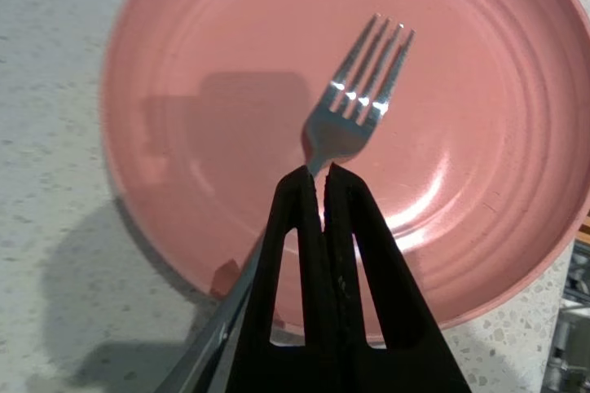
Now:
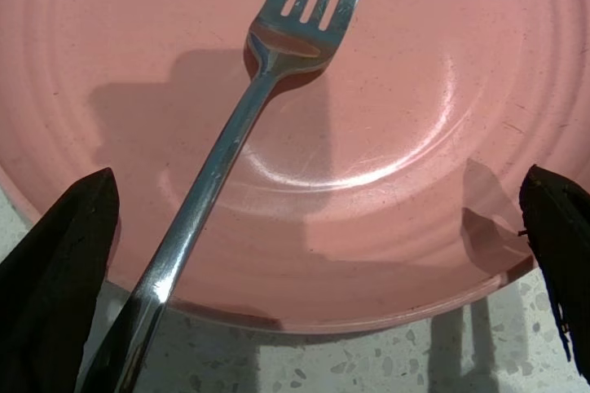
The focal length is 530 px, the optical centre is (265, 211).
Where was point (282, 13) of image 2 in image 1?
[330, 109]
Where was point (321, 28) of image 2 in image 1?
[358, 123]
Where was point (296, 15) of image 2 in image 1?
[340, 112]
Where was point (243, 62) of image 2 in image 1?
[300, 142]
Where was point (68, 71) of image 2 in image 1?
[175, 138]
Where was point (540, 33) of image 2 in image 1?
[516, 140]
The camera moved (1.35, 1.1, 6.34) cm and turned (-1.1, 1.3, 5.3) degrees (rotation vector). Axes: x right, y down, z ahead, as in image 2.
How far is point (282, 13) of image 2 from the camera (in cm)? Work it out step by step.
Same point in image 1: (330, 109)
Lens distortion: small
With the camera's turn undone = (330, 109) rotated by (1.1, -1.3, -5.3) degrees = (308, 94)
Shift in y = 94 - 13 = 81 px
Pixels from centre = 94 - 211 = -117 px
Depth = (focal length * move down - pixels from centre * move ahead) / shift = (530 * 1.1 - (-117) * 6.34) / 81 = (583 - (-741.78)) / 81 = 1324.78 / 81 = 16.4 cm
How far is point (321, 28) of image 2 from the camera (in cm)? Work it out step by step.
Same point in image 1: (358, 123)
Lens distortion: small
With the camera's turn undone = (358, 123) rotated by (1.1, -1.3, -5.3) degrees = (337, 105)
Shift in y = 105 - 28 = 77 px
Pixels from centre = 105 - 211 = -106 px
Depth = (focal length * move down - pixels from centre * move ahead) / shift = (530 * 1.1 - (-106) * 6.34) / 77 = (583 - (-672.04)) / 77 = 1255.04 / 77 = 16.3 cm
